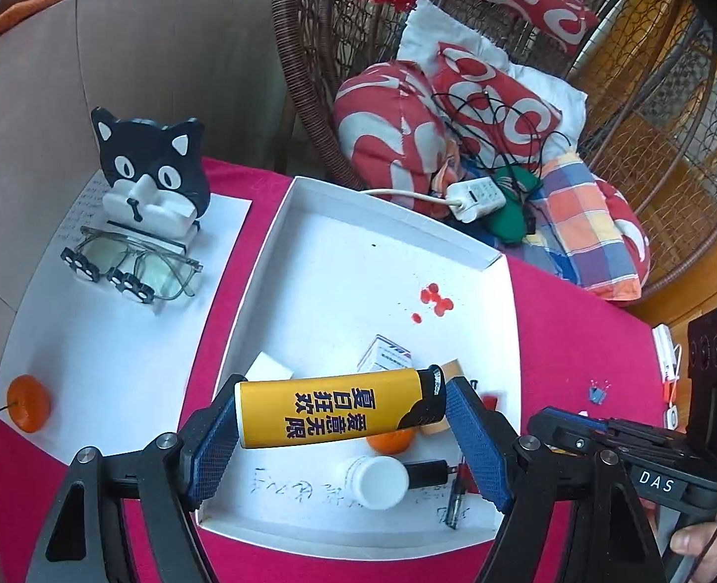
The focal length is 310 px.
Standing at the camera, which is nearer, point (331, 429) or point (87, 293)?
point (331, 429)

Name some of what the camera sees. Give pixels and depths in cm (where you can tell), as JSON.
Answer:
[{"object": "small orange", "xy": [29, 402]}, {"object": "yellow lighter", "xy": [331, 412], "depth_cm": 9.2}, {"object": "cat-shaped stand", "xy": [153, 174], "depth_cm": 19.6}, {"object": "white tray", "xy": [388, 209], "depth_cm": 30.4}]

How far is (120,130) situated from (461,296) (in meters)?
0.36

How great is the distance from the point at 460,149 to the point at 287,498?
0.70 m

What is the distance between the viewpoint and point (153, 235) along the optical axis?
22.5 cm

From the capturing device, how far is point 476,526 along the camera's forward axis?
20.8cm

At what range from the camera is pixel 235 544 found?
15.4 centimetres

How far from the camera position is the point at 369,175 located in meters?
0.34

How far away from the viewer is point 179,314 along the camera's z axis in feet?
0.72

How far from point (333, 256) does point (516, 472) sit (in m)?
0.25

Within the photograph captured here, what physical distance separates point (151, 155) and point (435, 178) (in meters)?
0.33

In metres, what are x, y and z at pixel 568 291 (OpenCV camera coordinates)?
(0.347, -0.003, 0.418)

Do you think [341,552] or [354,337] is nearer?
[341,552]

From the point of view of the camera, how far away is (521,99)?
0.56m

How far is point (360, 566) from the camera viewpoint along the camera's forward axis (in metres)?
0.17

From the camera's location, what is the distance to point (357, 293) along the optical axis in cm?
28.3

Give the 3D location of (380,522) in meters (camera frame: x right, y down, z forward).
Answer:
(0.019, 0.185, 0.194)

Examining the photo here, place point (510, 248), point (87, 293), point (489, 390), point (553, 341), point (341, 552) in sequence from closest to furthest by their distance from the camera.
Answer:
point (341, 552), point (87, 293), point (489, 390), point (553, 341), point (510, 248)
